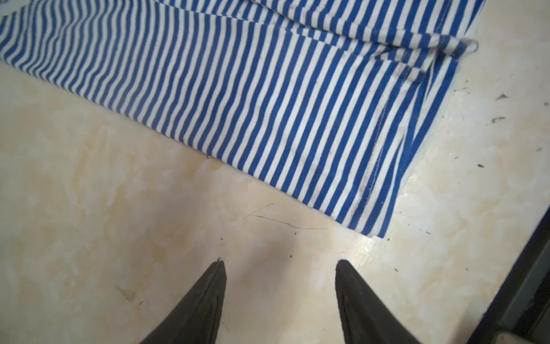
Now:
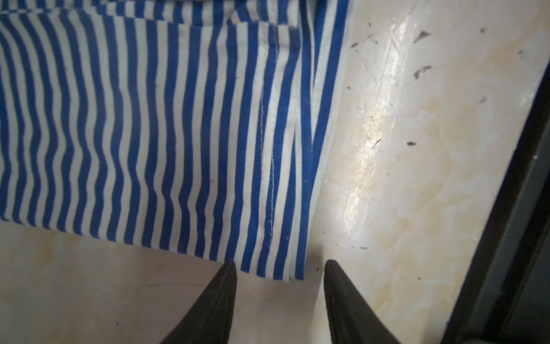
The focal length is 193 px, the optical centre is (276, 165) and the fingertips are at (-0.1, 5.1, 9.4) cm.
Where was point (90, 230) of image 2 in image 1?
[238, 162]
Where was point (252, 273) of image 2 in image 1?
[344, 225]
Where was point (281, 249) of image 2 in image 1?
[375, 209]
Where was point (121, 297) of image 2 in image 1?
[232, 219]
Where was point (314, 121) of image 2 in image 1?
[416, 131]
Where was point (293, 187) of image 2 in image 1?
[392, 170]
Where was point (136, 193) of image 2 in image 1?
[275, 146]
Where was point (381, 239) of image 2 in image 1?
[444, 230]
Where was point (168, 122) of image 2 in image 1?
[315, 106]
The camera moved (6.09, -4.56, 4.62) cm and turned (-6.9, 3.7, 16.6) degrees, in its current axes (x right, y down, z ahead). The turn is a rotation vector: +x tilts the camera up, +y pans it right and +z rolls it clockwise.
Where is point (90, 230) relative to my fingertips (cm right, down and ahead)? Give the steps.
Match in image 1: (238, 162)
Lens distortion: small
Corrected for the turn = (238, 162) rotated by (6.9, -3.7, -16.6) degrees = (222, 152)
Disparity in x = 222 - 90 = 132 px
Pixels from centre = 222 - 276 = -54 px
Depth = (focal length * move right - pixels from centre * move ahead) / disparity = (193 * 6.09 - (-54) * 4.62) / 132 = (1175.37 - (-249.48)) / 132 = 1424.85 / 132 = 10.8 cm
Right of the camera ~ -10.5 cm
Down from the camera ~ 3.4 cm
From the fingertips = (right, down, depth) - fingertips = (-10.5, 3.4, 10.8) - (-0.1, 5.1, 9.4) = (-10.4, -1.7, 1.4) cm
Between the fingers? no
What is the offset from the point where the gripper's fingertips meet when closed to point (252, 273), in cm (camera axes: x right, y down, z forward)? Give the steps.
Match in image 1: (344, 225)
Lens distortion: small
Corrected for the turn = (344, 225) rotated by (6.9, -3.7, -16.6) degrees = (339, 181)
Disparity in y = 181 - 273 = -92 px
Pixels from centre = 181 - 165 = 16 px
Depth = (focal length * move down - pixels from centre * move ahead) / disparity = (193 * (-4.56) - 16 * 4.62) / (-92) = (-880.08 - 73.92) / (-92) = -954 / (-92) = 10.4 cm
Right of the camera ~ -1.3 cm
Down from the camera ~ 5.5 cm
From the fingertips = (right, down, depth) - fingertips = (-1.3, 5.5, 10.4) - (-0.1, 5.1, 9.4) = (-1.2, 0.4, 1.0) cm
Between the fingers? maybe
